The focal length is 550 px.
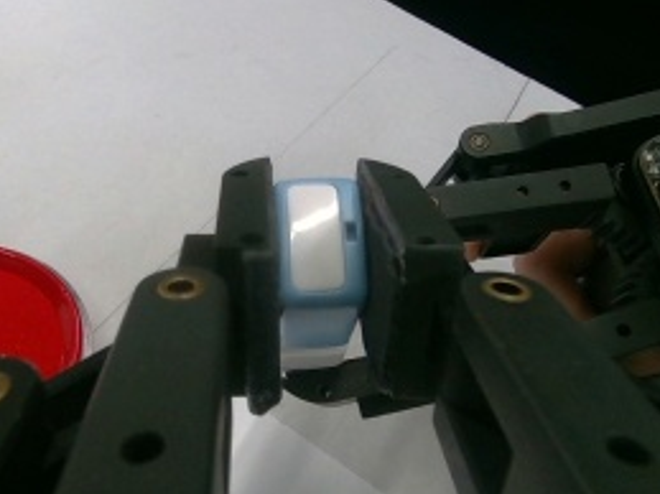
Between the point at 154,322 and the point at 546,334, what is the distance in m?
0.050

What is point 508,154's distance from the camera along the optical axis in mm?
146

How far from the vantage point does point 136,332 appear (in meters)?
0.067

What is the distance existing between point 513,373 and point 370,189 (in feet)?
0.161

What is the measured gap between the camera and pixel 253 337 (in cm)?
8.8

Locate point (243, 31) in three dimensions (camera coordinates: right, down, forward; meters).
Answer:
(-0.055, -0.137, 0.349)

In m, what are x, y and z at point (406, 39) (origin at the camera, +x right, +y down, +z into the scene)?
(0.055, -0.152, 0.413)

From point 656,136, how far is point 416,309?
3.81 inches

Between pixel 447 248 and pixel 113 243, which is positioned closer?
pixel 447 248

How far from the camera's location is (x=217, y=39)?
334 mm

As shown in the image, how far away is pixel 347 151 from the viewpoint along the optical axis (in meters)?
0.308

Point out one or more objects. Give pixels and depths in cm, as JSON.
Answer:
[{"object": "small light-blue block", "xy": [317, 253], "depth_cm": 10.1}]

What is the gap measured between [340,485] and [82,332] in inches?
3.95

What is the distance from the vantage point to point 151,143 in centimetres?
25.8

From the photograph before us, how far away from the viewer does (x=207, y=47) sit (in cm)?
32.6

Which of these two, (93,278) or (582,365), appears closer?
(582,365)

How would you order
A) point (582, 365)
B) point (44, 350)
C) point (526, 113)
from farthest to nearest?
point (526, 113) > point (44, 350) > point (582, 365)

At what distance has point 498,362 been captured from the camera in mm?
68
